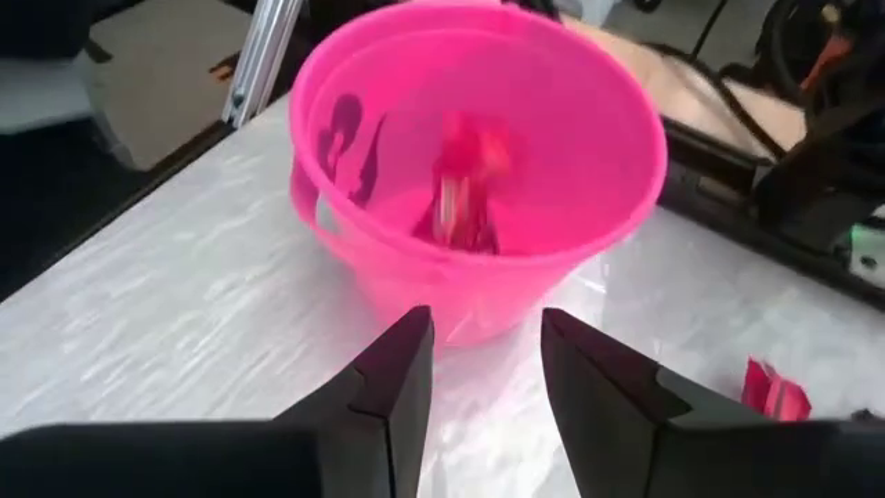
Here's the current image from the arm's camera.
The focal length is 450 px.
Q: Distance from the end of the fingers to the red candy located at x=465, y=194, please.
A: About 6 inches
